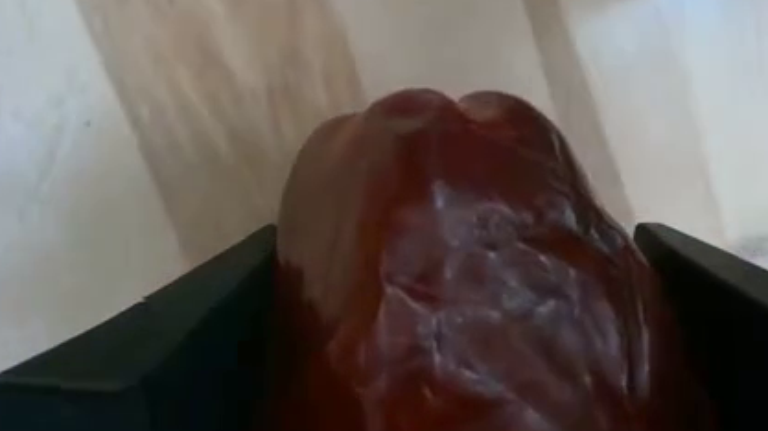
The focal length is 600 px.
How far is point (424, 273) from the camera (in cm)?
7.3
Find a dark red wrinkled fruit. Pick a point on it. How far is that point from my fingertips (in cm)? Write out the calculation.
Where the fingertips would meet: pixel (473, 252), depth ≈ 11.0 cm
Dark red wrinkled fruit: pixel (459, 308), depth ≈ 7.2 cm
Ahead = object depth - fingertip depth = 7.2 - 11.0 = -3.8 cm
Right of the fingertips ≈ -0.5 cm
Down from the fingertips ≈ 0.0 cm
Straight-line distance = √(ahead² + right² + down²) = √((-3.8)² + (-0.5)² + 0.0²) = 3.8 cm
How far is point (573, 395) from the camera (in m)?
0.071
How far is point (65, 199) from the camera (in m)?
0.112
